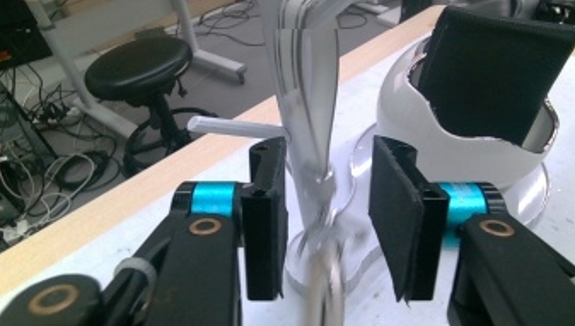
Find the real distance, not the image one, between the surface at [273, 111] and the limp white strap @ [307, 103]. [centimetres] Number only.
31.8
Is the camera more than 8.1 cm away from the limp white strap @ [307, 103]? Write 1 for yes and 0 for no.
1
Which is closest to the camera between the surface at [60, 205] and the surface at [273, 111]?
surface at [273, 111]
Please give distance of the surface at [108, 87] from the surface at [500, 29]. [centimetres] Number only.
100.3
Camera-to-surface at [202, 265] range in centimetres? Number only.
6.3
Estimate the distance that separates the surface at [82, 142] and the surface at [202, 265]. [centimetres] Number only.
173.1
